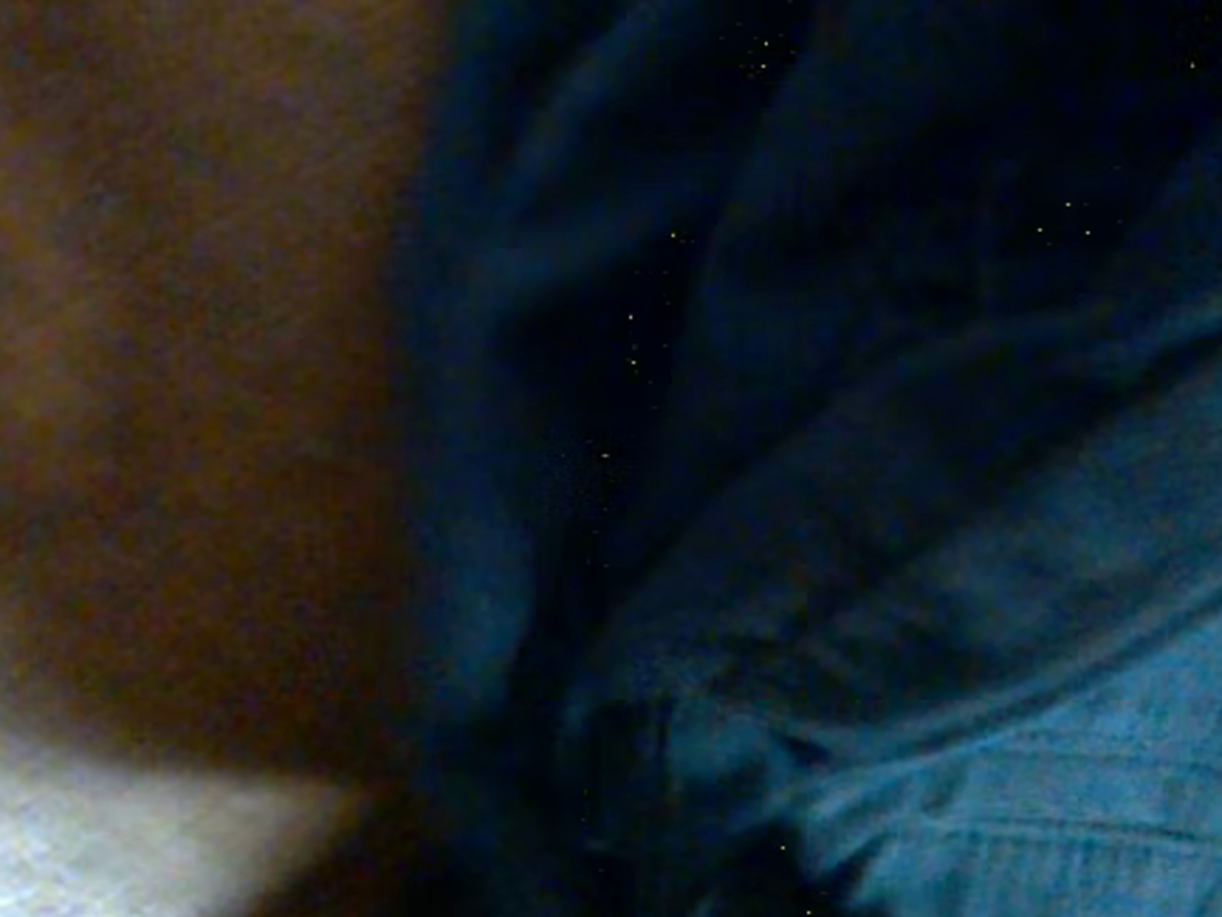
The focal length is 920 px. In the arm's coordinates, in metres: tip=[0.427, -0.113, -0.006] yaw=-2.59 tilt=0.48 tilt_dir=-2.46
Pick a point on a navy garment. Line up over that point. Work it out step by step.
Navy garment: at (969, 297)
Going straight down, the gripper lands at: (619, 810)
Offset right in the picture ≈ 0.039 m
Offset up in the picture ≈ 0.050 m
Picture right, in the arm's axes = (cos(yaw), sin(yaw)) = (cos(-2.59), sin(-2.59)) = (-0.852, -0.524)
Picture up, in the arm's axes = (-sin(yaw), cos(yaw)) = (0.524, -0.852)
Move = offset right × picture right + offset up × picture up = 0.039 × (-0.852, -0.524) + 0.050 × (0.524, -0.852) = (-0.007, -0.063) m
Goal = tip + move = (0.427, -0.113) + (-0.007, -0.063) = (0.420, -0.176) m
Length of the move = √((-0.007)² + (-0.063)²) = 0.063 m
Lined up before moving (within 0.02 m)? 0.063 ≥ 0.02, so no
